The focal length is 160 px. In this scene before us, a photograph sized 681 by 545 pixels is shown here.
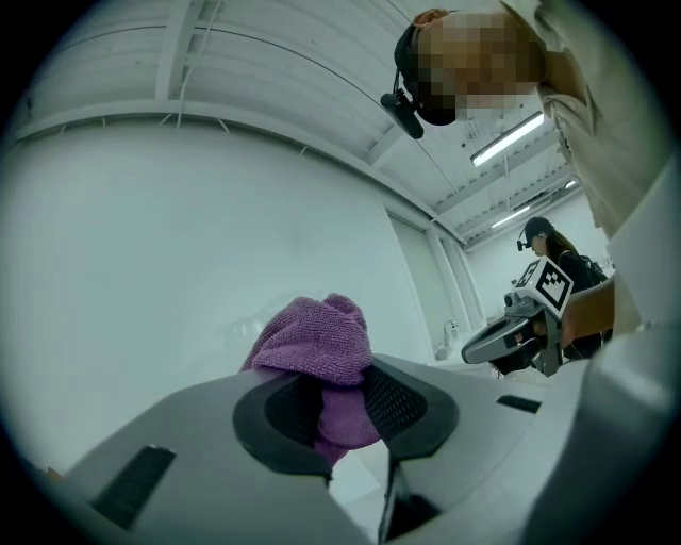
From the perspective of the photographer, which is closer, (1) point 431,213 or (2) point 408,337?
(2) point 408,337

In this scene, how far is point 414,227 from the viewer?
2564mm

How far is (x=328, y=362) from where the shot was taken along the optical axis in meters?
0.084

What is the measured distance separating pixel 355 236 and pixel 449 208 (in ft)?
7.973

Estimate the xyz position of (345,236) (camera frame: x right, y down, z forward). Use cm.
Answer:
(3.1, -26.2, 111.9)

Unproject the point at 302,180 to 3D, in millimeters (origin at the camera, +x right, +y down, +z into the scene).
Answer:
(-287, -702, 1088)

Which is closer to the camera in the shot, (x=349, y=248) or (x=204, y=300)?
(x=204, y=300)

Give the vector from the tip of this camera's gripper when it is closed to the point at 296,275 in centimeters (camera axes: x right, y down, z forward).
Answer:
(-23.3, -4.6, 68.1)

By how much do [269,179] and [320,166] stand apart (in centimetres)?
61.0

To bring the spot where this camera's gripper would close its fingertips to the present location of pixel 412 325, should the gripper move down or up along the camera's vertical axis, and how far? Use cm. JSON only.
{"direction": "down", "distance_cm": 36.5}

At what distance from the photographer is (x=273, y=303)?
0.672m

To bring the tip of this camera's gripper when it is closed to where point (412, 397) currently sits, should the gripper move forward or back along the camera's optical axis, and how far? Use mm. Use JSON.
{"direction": "back", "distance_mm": 52}

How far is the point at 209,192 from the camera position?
2.112 feet

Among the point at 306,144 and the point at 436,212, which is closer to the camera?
the point at 306,144

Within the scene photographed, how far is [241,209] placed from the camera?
0.728m

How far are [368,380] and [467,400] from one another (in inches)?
2.33

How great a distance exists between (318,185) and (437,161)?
1698mm

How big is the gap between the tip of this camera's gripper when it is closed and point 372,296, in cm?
96.6

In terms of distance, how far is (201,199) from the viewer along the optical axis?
61.1 cm

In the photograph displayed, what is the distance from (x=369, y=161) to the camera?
1.484m

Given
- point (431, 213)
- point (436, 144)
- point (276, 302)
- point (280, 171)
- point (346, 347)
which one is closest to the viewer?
point (346, 347)

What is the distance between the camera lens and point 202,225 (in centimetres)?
58.7

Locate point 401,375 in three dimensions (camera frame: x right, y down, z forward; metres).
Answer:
(0.031, 0.052, 0.071)

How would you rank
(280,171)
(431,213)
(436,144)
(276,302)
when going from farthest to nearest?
1. (431,213)
2. (436,144)
3. (280,171)
4. (276,302)

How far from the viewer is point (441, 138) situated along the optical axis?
1.326 m

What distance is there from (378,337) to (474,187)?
2975 mm

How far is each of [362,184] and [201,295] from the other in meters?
1.761
